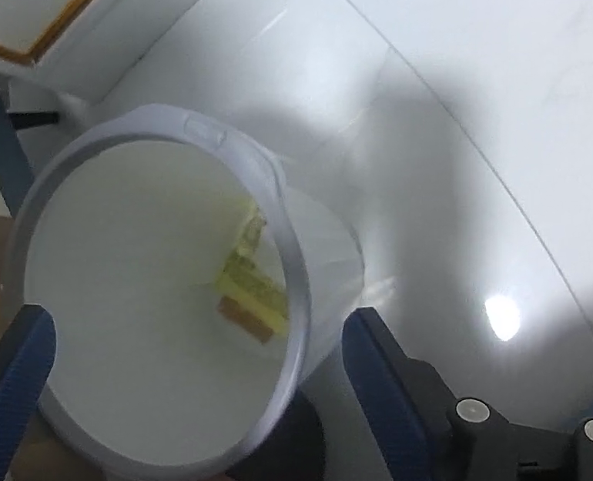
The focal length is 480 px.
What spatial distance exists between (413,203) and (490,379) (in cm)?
17.4

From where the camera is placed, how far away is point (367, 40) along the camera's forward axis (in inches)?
16.63

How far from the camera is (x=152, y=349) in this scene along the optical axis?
36.5 centimetres

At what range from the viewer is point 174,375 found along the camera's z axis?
0.357 metres

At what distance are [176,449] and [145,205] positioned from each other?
0.591ft

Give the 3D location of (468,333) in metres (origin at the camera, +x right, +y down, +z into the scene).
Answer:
(0.154, 0.083, 0.396)

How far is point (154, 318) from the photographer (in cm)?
38.6

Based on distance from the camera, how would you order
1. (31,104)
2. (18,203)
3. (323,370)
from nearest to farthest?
(18,203), (323,370), (31,104)

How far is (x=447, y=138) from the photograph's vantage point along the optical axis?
1.315 ft

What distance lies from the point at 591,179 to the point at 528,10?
0.162m

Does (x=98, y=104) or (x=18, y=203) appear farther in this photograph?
(x=98, y=104)

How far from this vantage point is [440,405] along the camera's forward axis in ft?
0.277

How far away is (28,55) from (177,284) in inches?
11.08

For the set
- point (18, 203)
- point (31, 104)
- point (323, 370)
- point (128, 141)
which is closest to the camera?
point (128, 141)

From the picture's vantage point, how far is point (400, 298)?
16.43 inches

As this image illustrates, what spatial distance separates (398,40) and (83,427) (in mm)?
409

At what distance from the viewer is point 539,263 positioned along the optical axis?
1.230ft

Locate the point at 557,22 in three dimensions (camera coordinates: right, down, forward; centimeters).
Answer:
(25.3, -18.6, 35.8)

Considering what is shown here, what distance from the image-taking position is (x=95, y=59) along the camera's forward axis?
46.5 centimetres

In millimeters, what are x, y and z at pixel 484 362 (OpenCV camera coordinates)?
(170, 109, 391)

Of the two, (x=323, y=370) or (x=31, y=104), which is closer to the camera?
(x=323, y=370)

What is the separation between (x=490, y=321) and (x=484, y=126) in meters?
0.167

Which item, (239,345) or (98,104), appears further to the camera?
(98,104)
